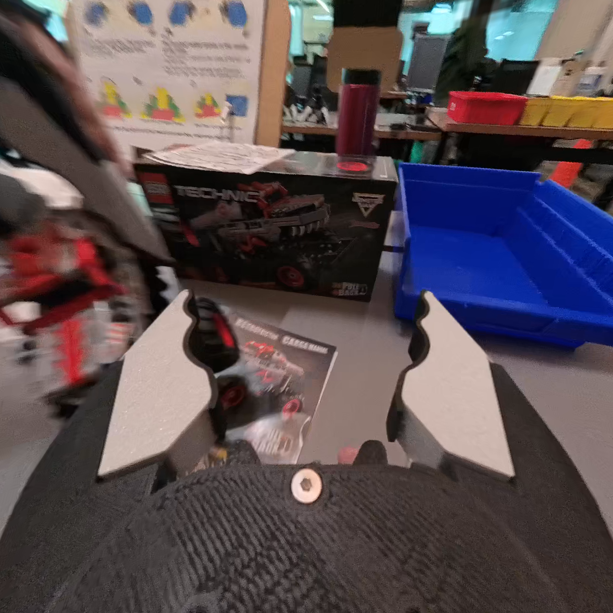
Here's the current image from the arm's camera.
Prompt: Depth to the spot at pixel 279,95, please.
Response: 32.7 cm

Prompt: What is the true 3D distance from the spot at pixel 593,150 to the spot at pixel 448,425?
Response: 205.8 cm

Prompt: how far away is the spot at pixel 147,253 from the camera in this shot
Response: 17.5 cm

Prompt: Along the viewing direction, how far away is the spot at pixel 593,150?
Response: 130.6 cm

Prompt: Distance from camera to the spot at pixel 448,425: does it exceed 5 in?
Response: no

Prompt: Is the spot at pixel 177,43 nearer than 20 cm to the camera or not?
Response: no

